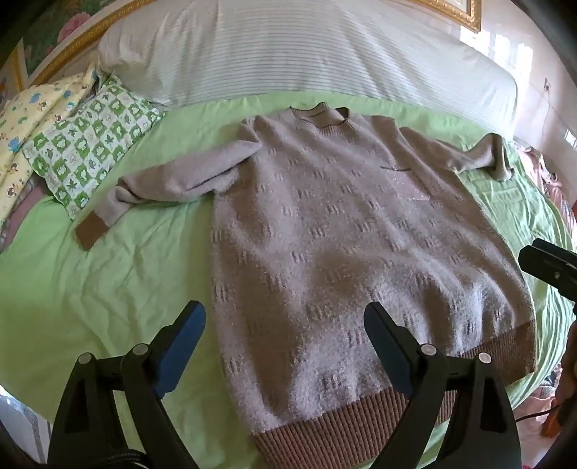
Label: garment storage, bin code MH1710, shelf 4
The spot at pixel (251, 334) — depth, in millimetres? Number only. 219
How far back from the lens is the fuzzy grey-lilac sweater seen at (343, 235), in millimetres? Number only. 289
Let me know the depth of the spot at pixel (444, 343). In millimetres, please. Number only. 193
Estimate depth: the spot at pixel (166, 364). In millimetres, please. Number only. 66
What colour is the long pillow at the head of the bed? The long pillow is white.
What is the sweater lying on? A green bedsheet
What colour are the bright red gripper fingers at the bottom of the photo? They're black, not red.
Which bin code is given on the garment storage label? MH1710
